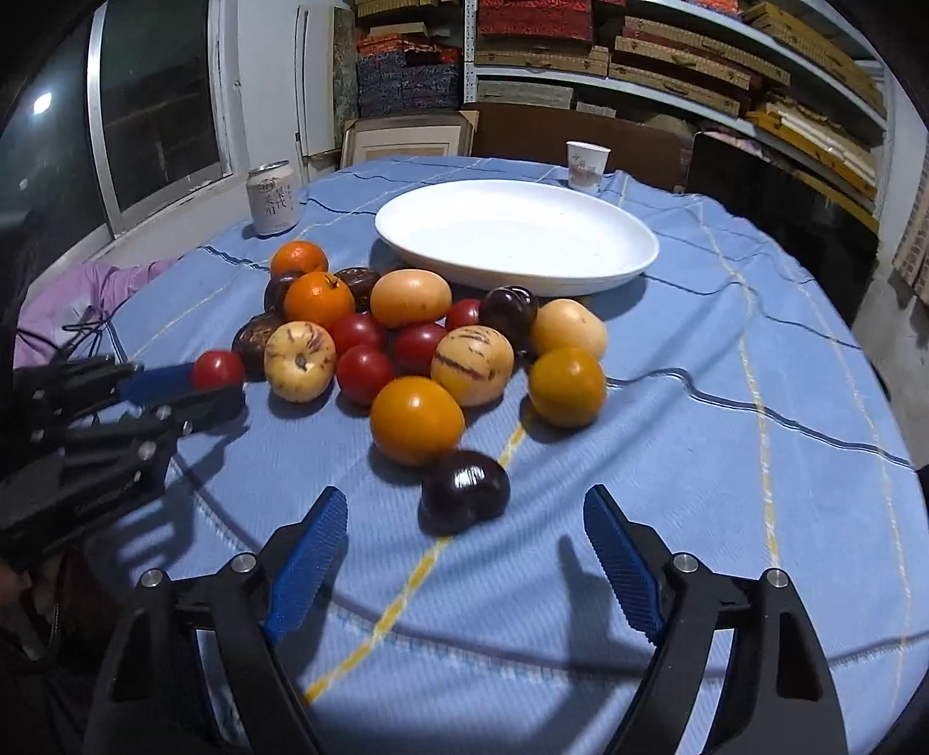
The distance from the orange-yellow round fruit at (417,420) to the glossy dark purple plum at (465,491) is 3.3 cm.
The glossy dark purple plum is roughly 3.5 cm across.
